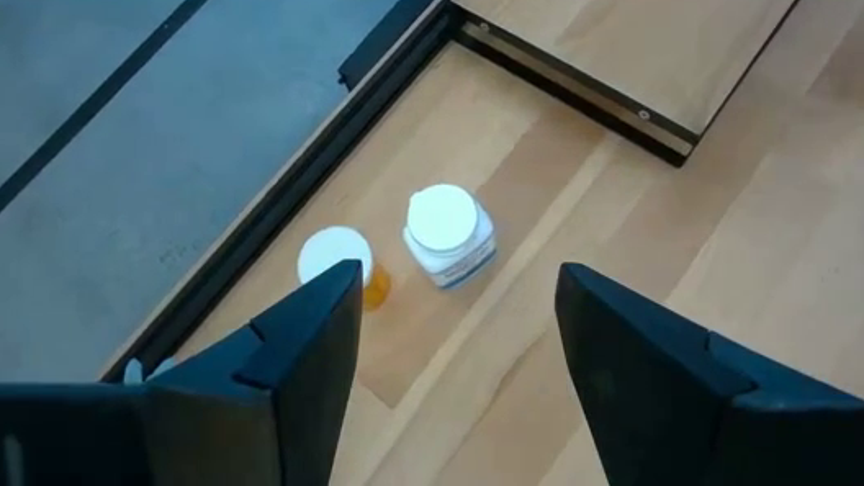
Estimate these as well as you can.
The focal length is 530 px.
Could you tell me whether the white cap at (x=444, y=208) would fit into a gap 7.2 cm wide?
Yes
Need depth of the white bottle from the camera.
~28.8 cm
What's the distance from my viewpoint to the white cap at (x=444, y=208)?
~29.4 cm
